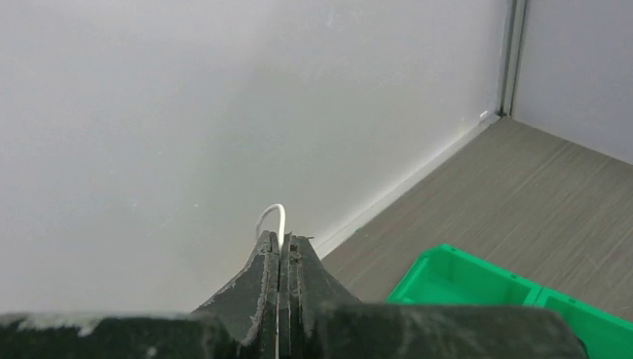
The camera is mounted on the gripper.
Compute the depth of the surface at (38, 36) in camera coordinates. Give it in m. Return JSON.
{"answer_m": 0.393}

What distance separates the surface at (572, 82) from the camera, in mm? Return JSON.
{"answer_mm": 843}

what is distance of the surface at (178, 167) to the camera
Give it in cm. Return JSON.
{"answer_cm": 55.1}

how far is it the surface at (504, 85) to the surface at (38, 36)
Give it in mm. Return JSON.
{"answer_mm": 883}

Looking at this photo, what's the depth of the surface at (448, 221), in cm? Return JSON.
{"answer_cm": 77.7}

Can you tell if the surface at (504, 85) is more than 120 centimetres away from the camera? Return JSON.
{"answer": false}

